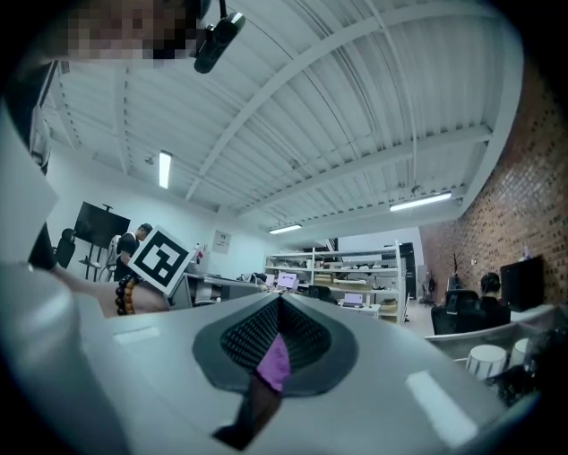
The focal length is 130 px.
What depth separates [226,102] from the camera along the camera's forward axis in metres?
1.381

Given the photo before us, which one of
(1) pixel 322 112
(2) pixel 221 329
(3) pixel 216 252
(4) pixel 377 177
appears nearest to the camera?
(2) pixel 221 329

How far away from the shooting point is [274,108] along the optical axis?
1.510 metres

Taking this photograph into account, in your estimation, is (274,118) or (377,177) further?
(377,177)

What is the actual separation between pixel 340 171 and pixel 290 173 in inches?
40.08

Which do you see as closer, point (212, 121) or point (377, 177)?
point (212, 121)

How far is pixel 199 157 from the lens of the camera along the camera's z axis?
232.7 cm

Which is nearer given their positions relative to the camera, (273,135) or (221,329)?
(221,329)

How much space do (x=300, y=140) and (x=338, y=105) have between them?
0.801 m

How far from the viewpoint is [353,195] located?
3.097 m

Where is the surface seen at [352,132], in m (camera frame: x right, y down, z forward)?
(1.088, -1.482, 1.710)

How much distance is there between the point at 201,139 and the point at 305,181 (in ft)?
7.419

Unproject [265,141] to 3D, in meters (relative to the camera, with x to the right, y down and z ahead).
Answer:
(-0.314, -1.467, 2.045)

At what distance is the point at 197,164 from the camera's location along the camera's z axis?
2513mm

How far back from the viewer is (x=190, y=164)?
2.492m

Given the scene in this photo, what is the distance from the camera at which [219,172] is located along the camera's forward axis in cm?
278.3

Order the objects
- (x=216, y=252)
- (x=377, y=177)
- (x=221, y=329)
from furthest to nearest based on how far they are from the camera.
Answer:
1. (x=216, y=252)
2. (x=377, y=177)
3. (x=221, y=329)

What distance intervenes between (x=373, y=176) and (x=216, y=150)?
10.402 feet

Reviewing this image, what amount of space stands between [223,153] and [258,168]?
2.522 ft

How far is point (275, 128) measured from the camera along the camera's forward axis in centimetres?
182.0

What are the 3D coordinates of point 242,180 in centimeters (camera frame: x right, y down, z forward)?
(-99.1, -110.1, 301.6)

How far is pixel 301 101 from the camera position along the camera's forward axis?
1.397 m

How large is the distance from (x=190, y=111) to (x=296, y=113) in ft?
5.505
